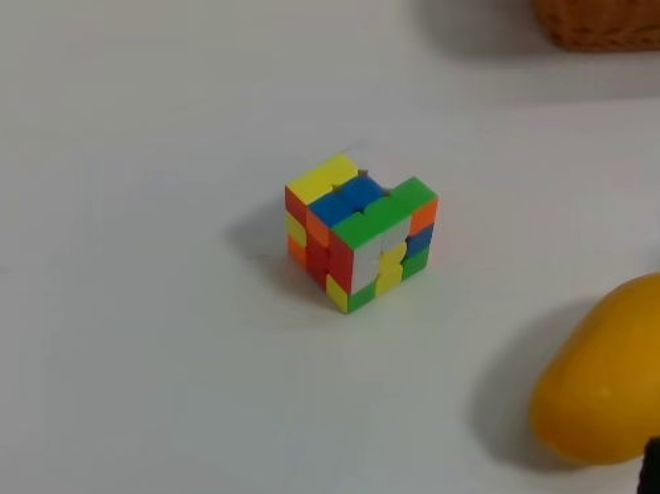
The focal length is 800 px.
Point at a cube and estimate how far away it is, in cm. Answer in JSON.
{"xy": [359, 224], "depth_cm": 33.7}
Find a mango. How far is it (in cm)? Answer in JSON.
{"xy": [619, 387], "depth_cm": 28.2}
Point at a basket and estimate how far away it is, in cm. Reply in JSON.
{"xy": [648, 29], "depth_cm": 45.4}
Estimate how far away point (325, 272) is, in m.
0.370
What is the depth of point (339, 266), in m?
0.351
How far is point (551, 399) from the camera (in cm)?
29.4
